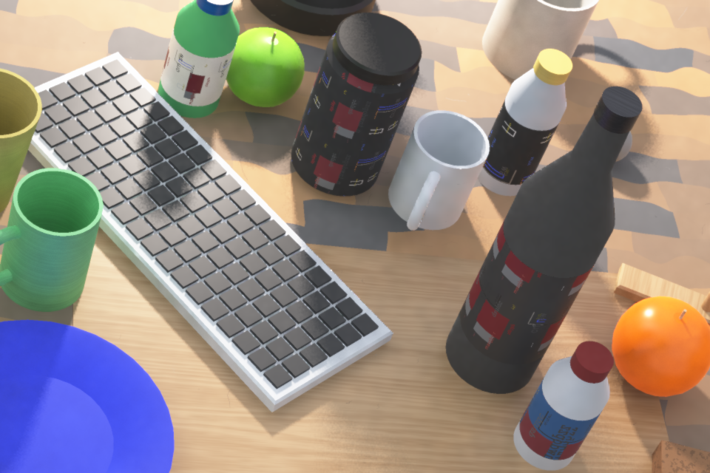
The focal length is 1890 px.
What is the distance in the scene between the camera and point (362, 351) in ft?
4.902

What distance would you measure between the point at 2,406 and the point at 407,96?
415mm

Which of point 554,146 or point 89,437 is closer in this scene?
point 89,437

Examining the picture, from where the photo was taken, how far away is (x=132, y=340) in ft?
4.784

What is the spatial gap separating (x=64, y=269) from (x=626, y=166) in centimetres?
56.9

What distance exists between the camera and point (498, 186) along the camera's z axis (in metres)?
1.660

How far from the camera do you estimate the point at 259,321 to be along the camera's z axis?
1485mm

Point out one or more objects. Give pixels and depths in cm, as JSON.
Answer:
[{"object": "mug", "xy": [432, 180], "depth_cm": 155.5}, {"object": "jar", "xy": [356, 103], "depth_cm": 152.5}]

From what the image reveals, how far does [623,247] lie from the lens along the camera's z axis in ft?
5.460

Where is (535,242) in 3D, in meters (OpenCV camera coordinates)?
(0.133, 0.005, 1.391)

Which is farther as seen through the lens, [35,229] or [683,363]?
[683,363]

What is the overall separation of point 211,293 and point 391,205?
211mm

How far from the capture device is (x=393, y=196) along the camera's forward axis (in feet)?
5.306

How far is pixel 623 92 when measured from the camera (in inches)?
52.36

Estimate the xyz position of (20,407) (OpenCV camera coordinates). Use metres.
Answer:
(-0.246, 0.126, 1.387)

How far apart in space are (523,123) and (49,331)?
0.446 metres

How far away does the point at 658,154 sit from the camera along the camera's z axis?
5.758 feet

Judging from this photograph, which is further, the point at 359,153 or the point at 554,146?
the point at 554,146
